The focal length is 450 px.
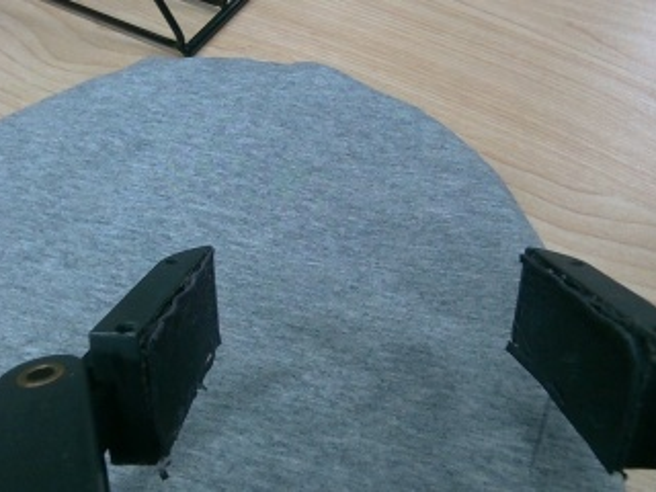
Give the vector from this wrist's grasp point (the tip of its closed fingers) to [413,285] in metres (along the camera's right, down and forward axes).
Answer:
(0.018, 0.006, 0.027)

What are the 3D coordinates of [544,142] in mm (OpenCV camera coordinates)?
(85, -41, 175)

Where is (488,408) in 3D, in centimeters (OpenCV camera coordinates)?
(4.4, 4.5, 12.1)

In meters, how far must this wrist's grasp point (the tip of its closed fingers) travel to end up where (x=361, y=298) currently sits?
0.027

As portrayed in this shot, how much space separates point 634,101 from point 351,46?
4.85 inches

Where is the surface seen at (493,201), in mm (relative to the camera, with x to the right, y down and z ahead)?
(56, -15, 152)

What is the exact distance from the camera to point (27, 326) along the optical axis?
0.421ft

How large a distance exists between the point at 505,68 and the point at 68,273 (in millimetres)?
189

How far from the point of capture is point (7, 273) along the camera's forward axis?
5.29 inches

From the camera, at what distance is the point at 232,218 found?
148mm

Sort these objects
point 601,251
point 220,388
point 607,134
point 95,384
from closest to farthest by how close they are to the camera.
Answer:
1. point 95,384
2. point 220,388
3. point 601,251
4. point 607,134

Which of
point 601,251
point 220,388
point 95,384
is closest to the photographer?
point 95,384

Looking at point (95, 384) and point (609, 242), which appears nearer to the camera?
point (95, 384)

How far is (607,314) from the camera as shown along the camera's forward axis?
0.238 feet

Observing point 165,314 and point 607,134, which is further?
point 607,134

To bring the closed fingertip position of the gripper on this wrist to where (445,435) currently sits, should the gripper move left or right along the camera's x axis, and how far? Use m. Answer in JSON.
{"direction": "right", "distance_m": 0.023}

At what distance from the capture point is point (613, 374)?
2.76 inches

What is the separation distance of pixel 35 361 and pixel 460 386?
10.2cm

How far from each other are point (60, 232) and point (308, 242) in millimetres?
79

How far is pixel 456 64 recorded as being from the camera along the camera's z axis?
0.639 ft

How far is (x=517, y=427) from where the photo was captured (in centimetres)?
11.9

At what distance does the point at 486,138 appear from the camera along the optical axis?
6.90 inches

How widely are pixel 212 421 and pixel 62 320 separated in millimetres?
54

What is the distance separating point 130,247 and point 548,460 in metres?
0.134

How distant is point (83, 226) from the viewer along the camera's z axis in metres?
0.143

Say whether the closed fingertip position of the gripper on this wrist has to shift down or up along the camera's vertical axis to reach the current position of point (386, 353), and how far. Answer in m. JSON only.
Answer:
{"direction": "down", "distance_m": 0.025}

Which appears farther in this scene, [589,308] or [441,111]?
[441,111]
